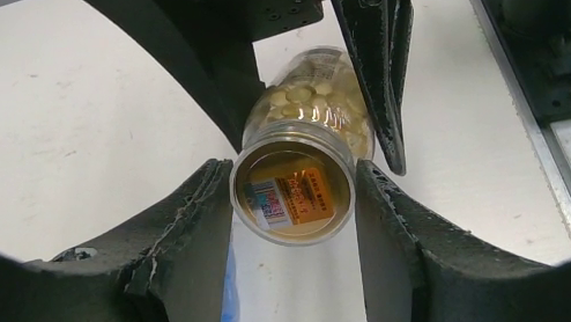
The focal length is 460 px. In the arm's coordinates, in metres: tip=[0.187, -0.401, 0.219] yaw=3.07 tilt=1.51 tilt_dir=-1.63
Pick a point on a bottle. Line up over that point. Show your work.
Bottle: at (308, 134)
Spot straight below the gripper: (379, 312)
Error right in the image: about 0.009 m (measured parallel to the ground, though from here the point appears left of the landing spot)
Error up in the image: about 0.004 m
Image right, in the arm's axes = (cos(yaw), sin(yaw)) = (cos(3.07), sin(3.07)) = (-0.997, 0.072)
Image up, in the arm's axes = (-sin(yaw), cos(yaw)) = (-0.072, -0.997)
Move = error right * image right + error up * image up = 0.009 * (-0.997, 0.072) + 0.004 * (-0.072, -0.997) = (-0.009, -0.003) m
Goal = tip + move = (0.187, -0.401) + (-0.009, -0.003) = (0.178, -0.404) m
Distance to move = sqrt((-0.009)^2 + (-0.003)^2) = 0.009 m
Lined up before the move (within 0.02 m)? 0.009 < 0.02, so yes
